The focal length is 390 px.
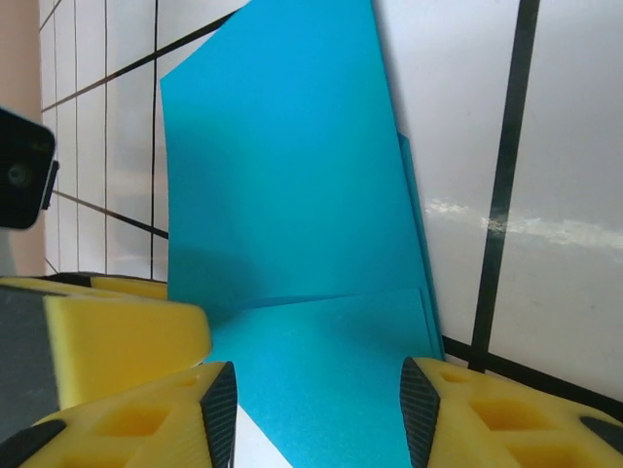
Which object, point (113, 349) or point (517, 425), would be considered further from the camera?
point (113, 349)

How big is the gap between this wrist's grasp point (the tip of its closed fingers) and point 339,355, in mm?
20

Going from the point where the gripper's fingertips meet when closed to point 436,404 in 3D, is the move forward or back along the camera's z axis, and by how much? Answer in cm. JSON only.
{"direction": "back", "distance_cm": 2.0}

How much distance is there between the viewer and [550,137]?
7.4 cm

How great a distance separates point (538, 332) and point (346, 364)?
5.2cm

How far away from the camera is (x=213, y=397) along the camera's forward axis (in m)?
0.080

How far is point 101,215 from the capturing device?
1.029 ft

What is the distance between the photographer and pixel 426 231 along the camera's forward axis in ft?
0.313

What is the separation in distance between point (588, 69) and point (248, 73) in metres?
0.103

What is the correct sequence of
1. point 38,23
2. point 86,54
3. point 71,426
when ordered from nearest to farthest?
1. point 71,426
2. point 86,54
3. point 38,23

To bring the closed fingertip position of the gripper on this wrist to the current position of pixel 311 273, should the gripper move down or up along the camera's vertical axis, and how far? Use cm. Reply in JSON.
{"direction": "up", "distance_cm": 2.4}

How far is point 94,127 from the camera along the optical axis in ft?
1.047

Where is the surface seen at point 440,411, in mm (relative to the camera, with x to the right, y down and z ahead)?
(24, 32, 71)

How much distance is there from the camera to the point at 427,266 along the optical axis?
95 millimetres

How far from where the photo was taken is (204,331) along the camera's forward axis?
115 millimetres

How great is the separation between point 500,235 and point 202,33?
159mm

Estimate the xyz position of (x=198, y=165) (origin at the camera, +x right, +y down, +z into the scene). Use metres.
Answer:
(-0.045, -0.029, 0.153)

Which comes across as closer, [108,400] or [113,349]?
[108,400]

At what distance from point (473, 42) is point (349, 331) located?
0.257 ft

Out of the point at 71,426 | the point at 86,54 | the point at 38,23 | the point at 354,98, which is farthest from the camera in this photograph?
the point at 38,23

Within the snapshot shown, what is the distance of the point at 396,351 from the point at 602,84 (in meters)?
0.072

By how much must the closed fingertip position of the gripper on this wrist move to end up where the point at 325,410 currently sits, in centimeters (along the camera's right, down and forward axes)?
(0.2, 1.8, 2.3)

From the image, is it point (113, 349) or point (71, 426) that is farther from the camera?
point (113, 349)

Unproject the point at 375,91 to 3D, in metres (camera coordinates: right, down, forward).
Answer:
(0.017, -0.039, 0.102)

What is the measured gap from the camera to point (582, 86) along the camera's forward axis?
70 millimetres

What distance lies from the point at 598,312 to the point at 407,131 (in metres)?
0.057

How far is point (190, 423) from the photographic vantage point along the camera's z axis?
0.067 m
